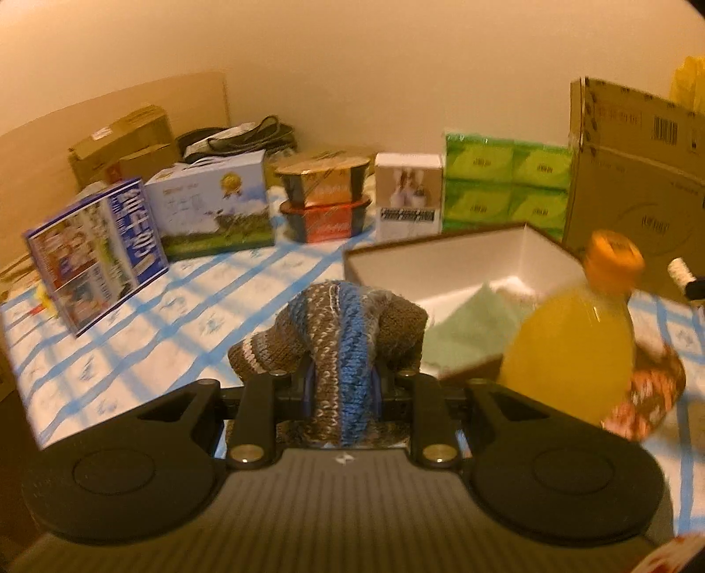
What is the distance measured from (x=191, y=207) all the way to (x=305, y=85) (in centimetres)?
93.2

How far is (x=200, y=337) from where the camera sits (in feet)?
1.58

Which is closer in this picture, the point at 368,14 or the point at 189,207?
the point at 189,207

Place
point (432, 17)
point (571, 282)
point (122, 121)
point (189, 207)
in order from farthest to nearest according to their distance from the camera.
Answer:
point (122, 121) > point (432, 17) > point (189, 207) > point (571, 282)

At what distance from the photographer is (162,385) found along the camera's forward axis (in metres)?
0.40

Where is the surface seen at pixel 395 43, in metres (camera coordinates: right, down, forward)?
(0.193, -0.878, 0.984)

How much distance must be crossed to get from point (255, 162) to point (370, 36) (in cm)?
83.6

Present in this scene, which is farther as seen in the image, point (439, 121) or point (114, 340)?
point (439, 121)

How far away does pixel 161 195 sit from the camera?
2.051ft

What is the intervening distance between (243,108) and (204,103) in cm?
20.9

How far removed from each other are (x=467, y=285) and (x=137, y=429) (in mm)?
554

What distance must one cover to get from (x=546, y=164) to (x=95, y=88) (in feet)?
5.23

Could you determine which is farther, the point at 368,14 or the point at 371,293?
the point at 368,14

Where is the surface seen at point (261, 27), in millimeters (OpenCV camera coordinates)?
(-384, -1189, 1178)

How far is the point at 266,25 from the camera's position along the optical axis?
3.821 feet

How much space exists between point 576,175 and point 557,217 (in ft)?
0.32

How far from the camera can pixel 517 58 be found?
0.80m

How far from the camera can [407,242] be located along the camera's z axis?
0.47 metres

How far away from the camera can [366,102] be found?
3.848ft

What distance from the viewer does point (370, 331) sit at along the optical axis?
13.6 centimetres

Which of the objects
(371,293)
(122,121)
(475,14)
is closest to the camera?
(371,293)

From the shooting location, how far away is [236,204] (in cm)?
67.2

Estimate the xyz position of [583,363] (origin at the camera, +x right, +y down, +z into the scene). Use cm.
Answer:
(12.2, 4.3, 13.1)
